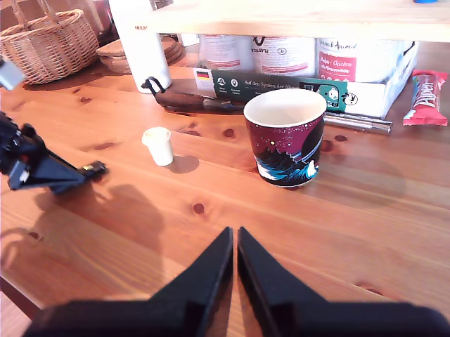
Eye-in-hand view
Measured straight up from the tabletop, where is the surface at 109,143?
0 mm
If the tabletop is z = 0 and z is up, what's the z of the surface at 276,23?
134 mm
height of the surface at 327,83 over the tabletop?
50 mm
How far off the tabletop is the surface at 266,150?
50 mm
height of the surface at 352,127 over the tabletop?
0 mm
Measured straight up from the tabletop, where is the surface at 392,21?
136 mm
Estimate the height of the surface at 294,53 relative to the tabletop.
85 mm
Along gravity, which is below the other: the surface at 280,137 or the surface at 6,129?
the surface at 280,137
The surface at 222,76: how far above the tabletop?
44 mm
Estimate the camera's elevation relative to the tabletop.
238 mm
